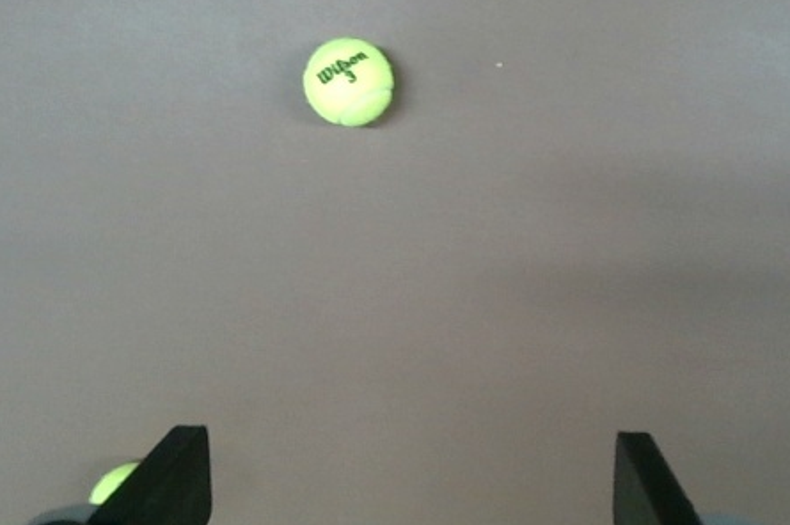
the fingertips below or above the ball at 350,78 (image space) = below
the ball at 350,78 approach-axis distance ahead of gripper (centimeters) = 37
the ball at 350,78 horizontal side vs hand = left
